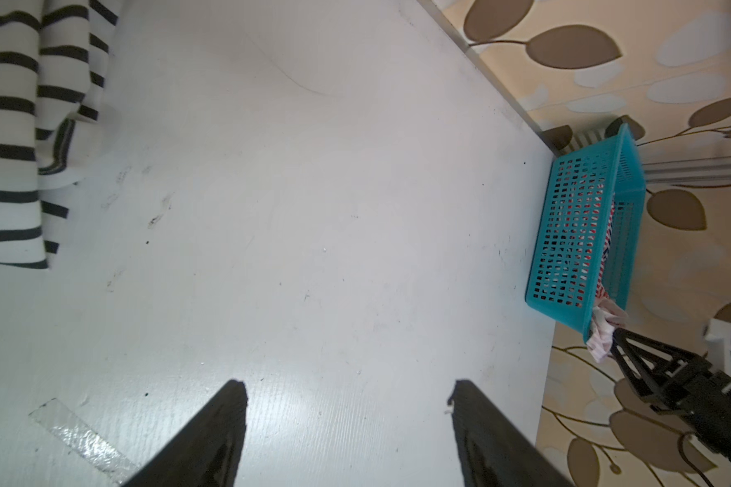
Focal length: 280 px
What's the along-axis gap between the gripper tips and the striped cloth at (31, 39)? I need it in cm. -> 8.9 cm
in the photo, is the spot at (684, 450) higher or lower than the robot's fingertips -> lower
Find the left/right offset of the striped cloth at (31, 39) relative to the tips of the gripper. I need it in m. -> 0.141 m to the left
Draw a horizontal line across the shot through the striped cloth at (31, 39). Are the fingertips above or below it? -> below
